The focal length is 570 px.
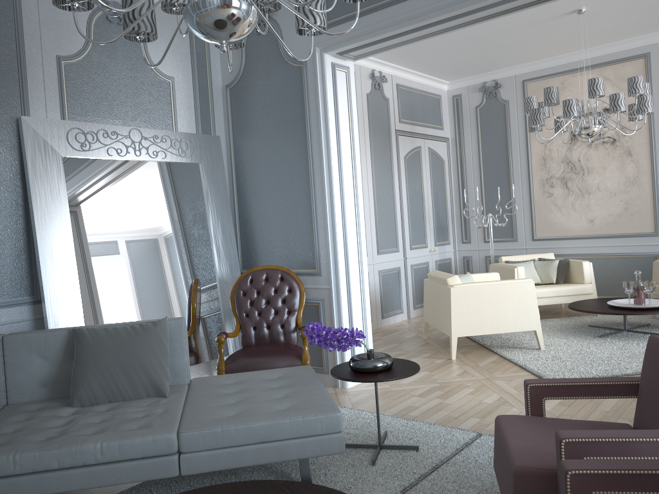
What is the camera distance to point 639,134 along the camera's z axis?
5798mm

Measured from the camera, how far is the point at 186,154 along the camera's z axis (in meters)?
3.97

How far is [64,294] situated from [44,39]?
149cm

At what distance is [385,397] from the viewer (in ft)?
11.4

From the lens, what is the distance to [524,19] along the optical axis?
4.96 m

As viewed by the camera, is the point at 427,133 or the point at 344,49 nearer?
the point at 344,49

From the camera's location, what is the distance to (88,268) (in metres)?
3.32

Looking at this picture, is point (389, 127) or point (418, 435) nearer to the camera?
point (418, 435)

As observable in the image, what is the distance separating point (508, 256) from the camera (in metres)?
6.10

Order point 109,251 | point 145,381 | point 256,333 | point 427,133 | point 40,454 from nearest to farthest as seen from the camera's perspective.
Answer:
1. point 40,454
2. point 145,381
3. point 109,251
4. point 256,333
5. point 427,133

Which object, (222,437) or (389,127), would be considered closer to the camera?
(222,437)

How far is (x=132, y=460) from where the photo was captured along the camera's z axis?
2.00m

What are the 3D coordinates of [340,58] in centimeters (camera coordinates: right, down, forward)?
(8, -120, 383)

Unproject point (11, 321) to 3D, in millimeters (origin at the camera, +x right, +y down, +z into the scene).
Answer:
(-1733, 464, 3114)

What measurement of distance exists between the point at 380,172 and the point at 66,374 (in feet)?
13.0

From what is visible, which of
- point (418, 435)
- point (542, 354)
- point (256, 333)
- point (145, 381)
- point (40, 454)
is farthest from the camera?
point (542, 354)

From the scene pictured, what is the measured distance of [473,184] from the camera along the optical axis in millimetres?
6978

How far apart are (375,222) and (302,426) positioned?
387 cm

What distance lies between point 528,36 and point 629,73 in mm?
1246

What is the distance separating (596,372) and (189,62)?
11.4 ft

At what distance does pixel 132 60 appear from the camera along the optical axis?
12.3 ft

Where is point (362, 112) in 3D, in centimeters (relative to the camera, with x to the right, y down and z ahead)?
(33, -125, 575)

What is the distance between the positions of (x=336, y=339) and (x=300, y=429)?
616mm
